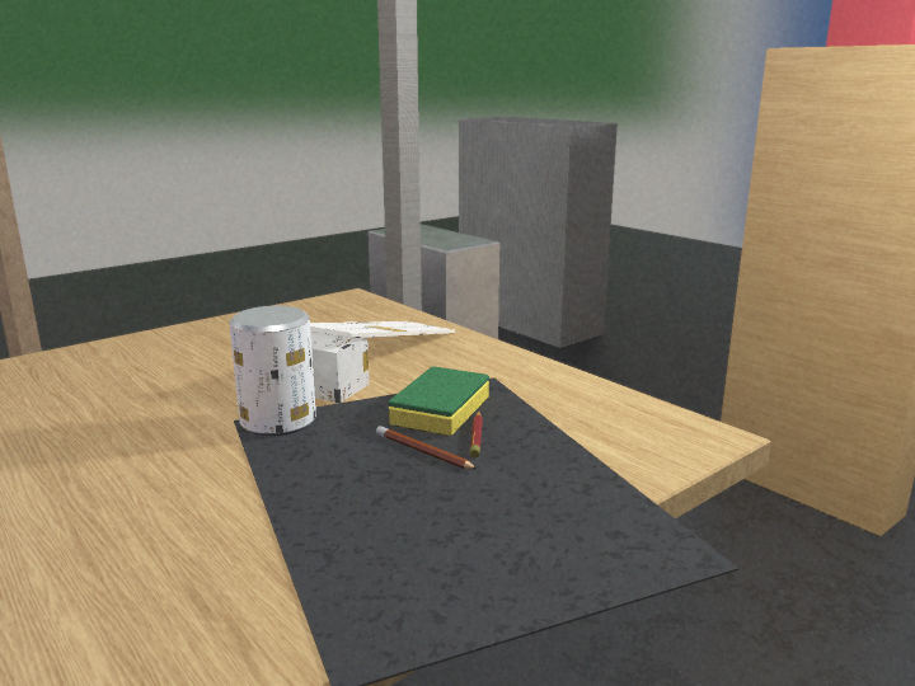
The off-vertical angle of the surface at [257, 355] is 0°.
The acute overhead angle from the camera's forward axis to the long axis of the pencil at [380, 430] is 50°.
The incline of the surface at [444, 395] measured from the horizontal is 0°.
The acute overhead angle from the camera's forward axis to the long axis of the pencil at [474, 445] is 4°.
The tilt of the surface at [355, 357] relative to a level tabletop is 90°.
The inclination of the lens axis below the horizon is 19°.
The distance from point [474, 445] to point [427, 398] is 3in.
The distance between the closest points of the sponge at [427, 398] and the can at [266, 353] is 3in.
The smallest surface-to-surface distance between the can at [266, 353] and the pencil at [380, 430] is 3in.
